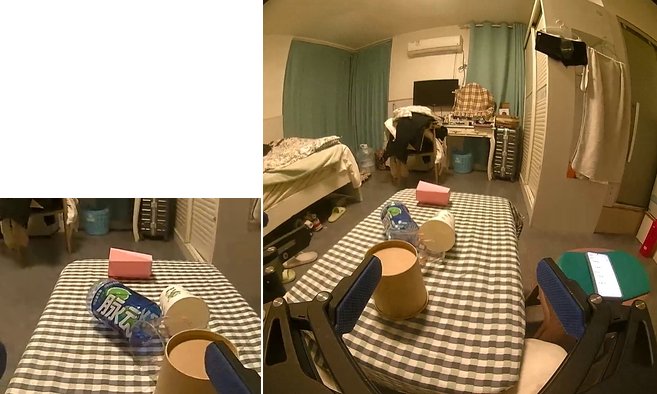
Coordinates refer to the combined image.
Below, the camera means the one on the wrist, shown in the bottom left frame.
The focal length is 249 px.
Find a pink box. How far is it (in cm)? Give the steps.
Position in the image: (130, 262)
Endpoints: (109, 263), (151, 266)
Size in the image = √((151 - 109)² + (266 - 263)²) = 42 px
True size ≈ 9.4 cm
Distance from the camera = focal length × true size / size in the image = 249 × 9.4 / 42 = 55.7 cm
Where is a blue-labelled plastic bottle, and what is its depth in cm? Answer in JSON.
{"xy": [124, 310], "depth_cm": 33.4}
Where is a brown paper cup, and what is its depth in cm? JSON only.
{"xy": [185, 385], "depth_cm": 18.7}
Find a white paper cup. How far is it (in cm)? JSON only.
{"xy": [185, 306], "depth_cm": 33.8}
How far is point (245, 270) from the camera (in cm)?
134.7
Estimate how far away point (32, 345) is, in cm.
34.4
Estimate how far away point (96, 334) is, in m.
0.371
